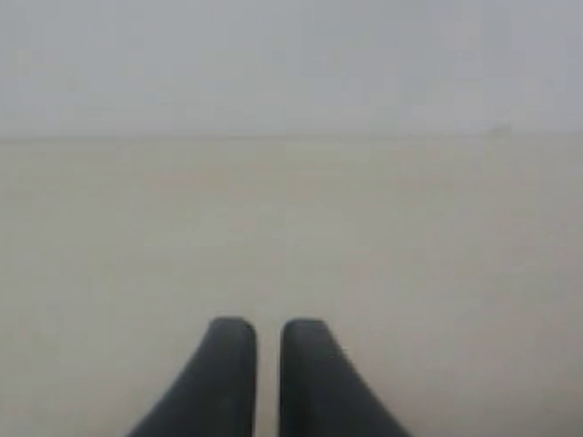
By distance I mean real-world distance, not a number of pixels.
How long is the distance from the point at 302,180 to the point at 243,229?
86mm

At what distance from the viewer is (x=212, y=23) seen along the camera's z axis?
2.076 feet

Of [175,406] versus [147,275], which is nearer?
[175,406]

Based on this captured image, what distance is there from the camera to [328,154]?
0.667 metres

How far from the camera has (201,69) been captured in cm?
65.0

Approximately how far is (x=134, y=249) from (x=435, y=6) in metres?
0.308

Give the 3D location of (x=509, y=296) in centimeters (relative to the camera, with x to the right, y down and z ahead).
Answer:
(12.7, 4.5, 50.9)

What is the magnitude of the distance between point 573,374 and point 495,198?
194 mm

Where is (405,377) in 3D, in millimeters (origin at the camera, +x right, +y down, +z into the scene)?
(57, 79, 437)

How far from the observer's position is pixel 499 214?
598 millimetres

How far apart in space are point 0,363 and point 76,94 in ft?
0.885

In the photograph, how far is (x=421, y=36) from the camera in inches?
26.57

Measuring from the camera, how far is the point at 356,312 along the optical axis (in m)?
0.484

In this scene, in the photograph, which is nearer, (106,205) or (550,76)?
(106,205)

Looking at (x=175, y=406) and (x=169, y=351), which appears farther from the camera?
(x=169, y=351)

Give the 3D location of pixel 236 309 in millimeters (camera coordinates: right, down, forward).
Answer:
(-30, 50, 479)

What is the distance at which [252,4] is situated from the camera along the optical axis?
24.84 inches

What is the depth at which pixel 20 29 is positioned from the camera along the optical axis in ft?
1.990

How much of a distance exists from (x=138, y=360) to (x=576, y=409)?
0.215m

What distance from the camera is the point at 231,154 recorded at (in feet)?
2.147

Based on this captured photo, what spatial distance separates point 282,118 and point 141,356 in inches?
11.72

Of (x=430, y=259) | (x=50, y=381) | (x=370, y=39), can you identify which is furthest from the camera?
(x=370, y=39)

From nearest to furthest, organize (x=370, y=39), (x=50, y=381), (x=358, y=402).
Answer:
(x=358, y=402) < (x=50, y=381) < (x=370, y=39)
